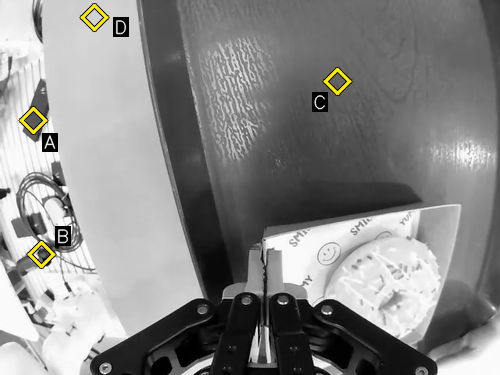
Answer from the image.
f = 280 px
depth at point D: 13 in
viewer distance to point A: 21 in
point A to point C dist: 27 in
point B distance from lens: 24 in
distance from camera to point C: 14 in
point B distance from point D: 25 in
